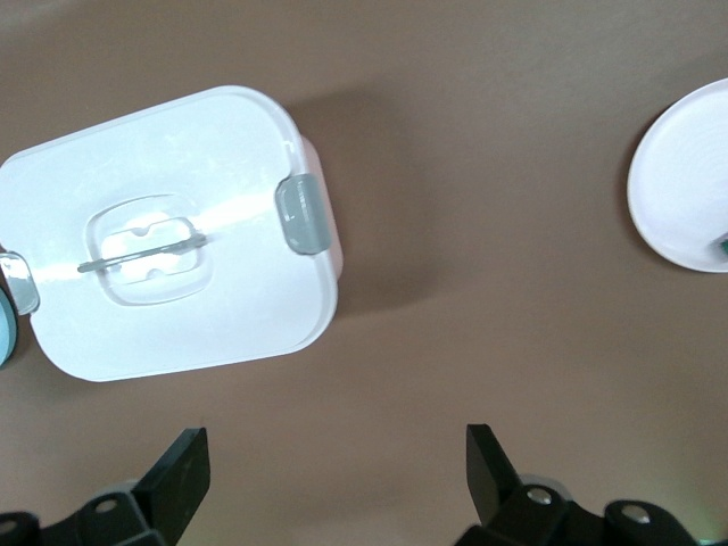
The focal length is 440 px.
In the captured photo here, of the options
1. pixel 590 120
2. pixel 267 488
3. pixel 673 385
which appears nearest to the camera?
pixel 590 120

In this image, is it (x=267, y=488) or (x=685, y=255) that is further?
(x=267, y=488)

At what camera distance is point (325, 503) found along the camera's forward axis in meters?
0.615

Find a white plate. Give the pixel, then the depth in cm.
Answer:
[683,192], 44.3 cm

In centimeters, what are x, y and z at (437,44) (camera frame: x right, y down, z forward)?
(7.4, -24.2, 46.0)

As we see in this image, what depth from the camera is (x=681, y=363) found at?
48.1 centimetres

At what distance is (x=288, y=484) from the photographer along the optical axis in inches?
24.45

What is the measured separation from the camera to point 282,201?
1.207 ft

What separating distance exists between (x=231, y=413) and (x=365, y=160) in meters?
0.391

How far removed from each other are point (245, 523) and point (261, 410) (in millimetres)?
197

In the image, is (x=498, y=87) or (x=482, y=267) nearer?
(x=498, y=87)

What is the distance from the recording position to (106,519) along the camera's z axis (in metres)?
0.100

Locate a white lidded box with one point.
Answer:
[170,273]

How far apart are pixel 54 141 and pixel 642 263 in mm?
599

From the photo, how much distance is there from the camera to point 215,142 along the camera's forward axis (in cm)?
36.9

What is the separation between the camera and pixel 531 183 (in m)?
0.472

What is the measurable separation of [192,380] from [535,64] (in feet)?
1.892

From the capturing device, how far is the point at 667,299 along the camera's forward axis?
47.0 centimetres

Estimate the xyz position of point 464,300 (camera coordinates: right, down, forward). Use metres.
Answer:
(0.114, 0.030, 0.514)
